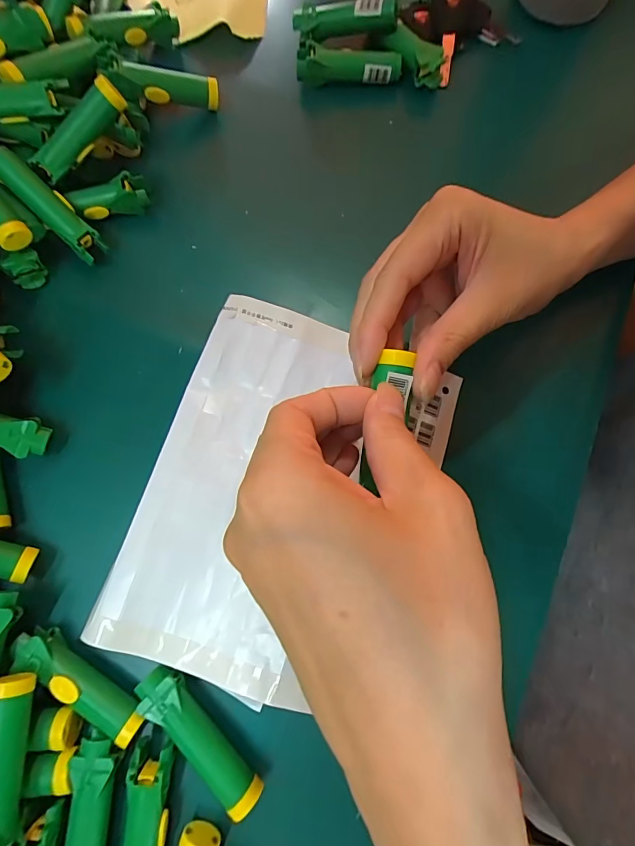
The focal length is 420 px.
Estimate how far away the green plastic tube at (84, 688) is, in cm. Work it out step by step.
Edges: (16, 637), (141, 725)
Physical span: about 8.0 cm
Span in the image = sqrt((141 - 16)^2 + (725 - 637)^2) = 153 px
Distance = focal length * physical span / span in the image = 420 * 8.0 / 153 = 22.0 cm
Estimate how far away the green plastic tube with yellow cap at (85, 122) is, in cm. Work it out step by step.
Edges: (116, 87), (44, 173)
Physical span: about 7.2 cm
Span in the image = sqrt((116 - 44)^2 + (173 - 87)^2) = 112 px
Distance = focal length * physical span / span in the image = 420 * 7.2 / 112 = 27.0 cm
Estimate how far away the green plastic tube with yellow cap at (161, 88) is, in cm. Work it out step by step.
Edges: (104, 73), (219, 95)
Physical span: about 8.4 cm
Span in the image = sqrt((219 - 104)^2 + (95 - 73)^2) = 117 px
Distance = focal length * physical span / span in the image = 420 * 8.4 / 117 = 30.2 cm
